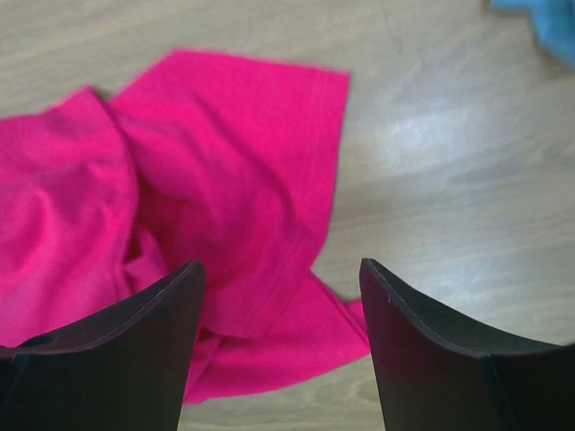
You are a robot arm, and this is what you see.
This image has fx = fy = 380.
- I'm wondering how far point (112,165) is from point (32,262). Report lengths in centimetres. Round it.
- ~7 centimetres.
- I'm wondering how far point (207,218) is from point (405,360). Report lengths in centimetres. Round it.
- ~18 centimetres.
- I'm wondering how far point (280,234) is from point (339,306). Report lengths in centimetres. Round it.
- ~7 centimetres.
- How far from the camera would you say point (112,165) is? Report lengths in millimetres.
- ~231 millimetres.
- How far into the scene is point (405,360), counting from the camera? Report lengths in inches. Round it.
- ~3 inches.
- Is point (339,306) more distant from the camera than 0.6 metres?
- Nope.
